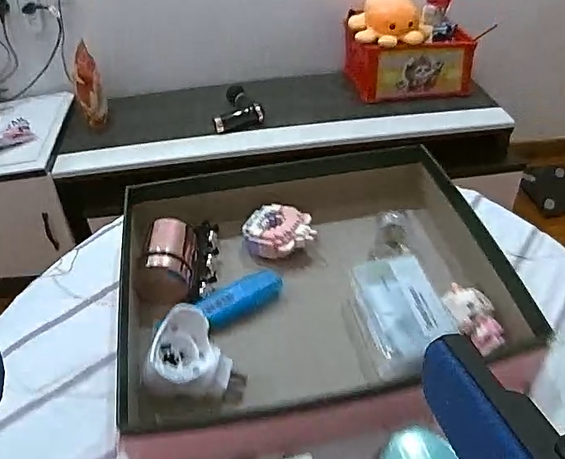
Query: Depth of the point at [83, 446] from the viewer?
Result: Looks like 30.5 centimeters.
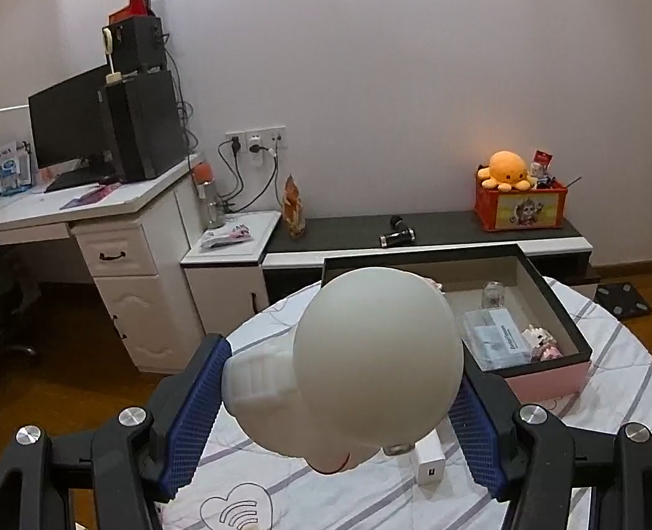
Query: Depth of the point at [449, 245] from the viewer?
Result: Looks like 126.6 centimeters.
